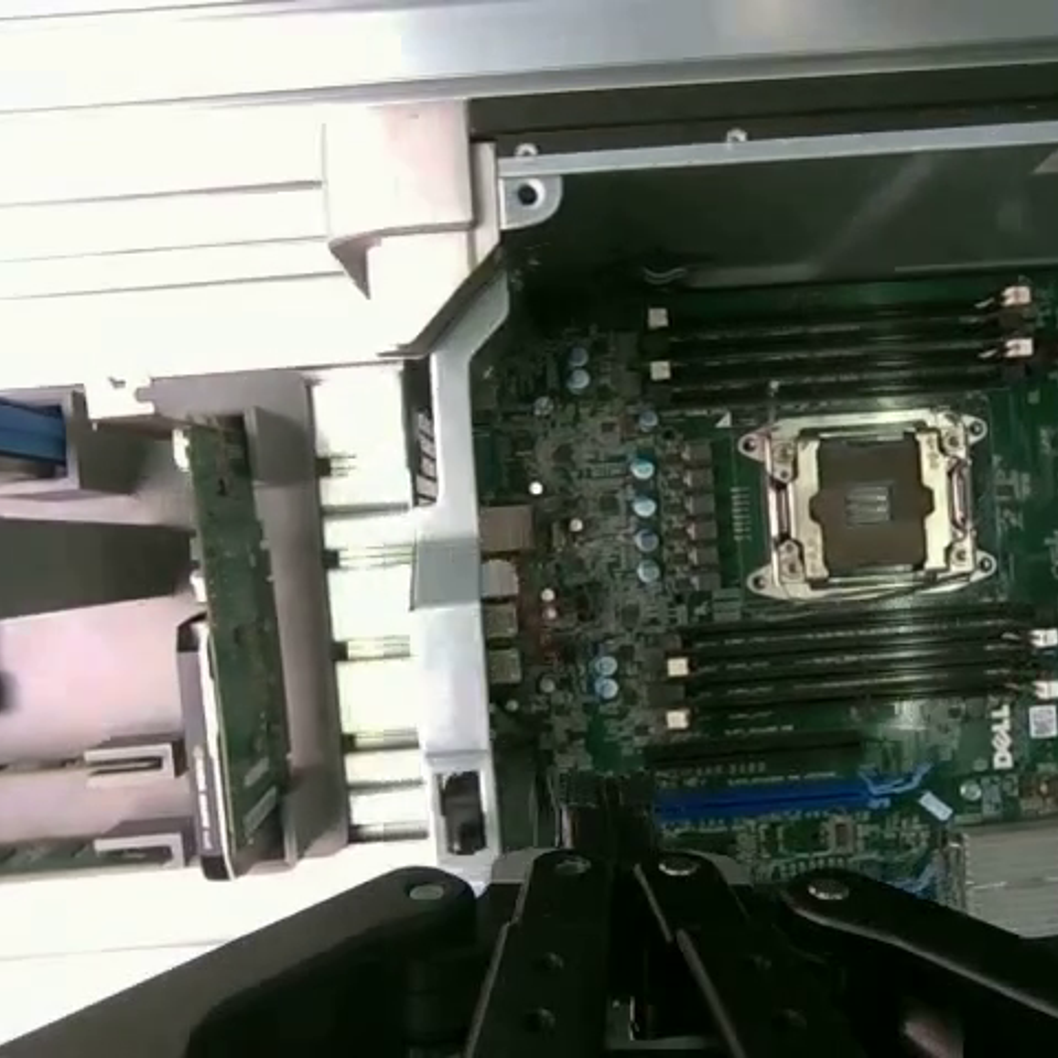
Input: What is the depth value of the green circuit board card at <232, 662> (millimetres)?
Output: approximately 302 mm
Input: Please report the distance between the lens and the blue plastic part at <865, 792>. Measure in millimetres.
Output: approximately 351 mm
